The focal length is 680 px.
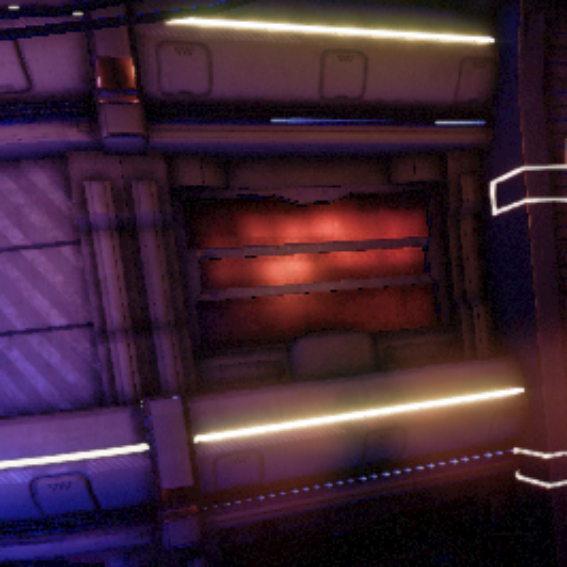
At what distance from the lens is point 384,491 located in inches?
347

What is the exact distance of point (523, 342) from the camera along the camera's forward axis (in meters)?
9.10

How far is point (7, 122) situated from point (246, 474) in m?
4.69

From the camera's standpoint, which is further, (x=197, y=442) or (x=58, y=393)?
(x=58, y=393)

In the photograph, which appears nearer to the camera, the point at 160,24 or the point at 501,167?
the point at 160,24

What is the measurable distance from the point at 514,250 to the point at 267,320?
3.54m

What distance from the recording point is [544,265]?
29.1 ft

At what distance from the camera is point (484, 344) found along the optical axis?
968 cm

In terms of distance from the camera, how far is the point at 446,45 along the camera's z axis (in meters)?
9.31

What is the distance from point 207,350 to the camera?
9370 mm

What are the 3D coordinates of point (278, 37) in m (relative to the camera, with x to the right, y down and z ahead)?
(0.04, -2.76, 8.82)

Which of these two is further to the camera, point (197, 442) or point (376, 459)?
point (376, 459)

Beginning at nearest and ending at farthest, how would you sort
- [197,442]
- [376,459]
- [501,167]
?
[197,442], [376,459], [501,167]

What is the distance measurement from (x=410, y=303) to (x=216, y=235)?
293 cm

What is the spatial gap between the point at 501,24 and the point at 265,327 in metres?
5.05

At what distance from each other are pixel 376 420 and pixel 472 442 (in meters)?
1.58

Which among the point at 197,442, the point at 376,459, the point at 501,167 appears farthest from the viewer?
the point at 501,167

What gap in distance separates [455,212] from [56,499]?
21.4 ft

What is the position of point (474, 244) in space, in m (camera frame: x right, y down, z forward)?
(2.84, -0.54, 9.99)

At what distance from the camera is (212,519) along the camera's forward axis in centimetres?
830

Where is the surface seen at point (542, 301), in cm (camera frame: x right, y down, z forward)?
(348, 25, 881)

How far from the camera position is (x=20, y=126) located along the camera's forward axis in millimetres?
8518

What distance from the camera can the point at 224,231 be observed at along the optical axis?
9.69 meters
